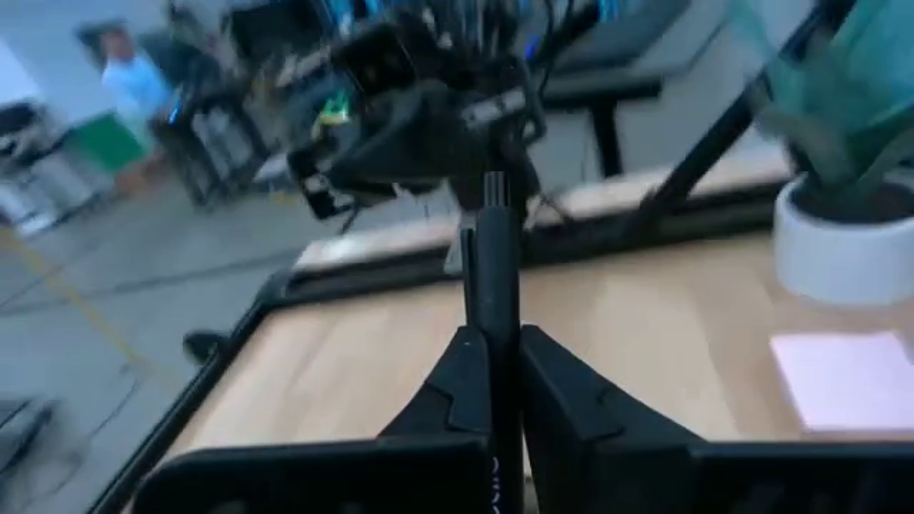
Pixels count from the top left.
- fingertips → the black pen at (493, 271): 1.9 centimeters
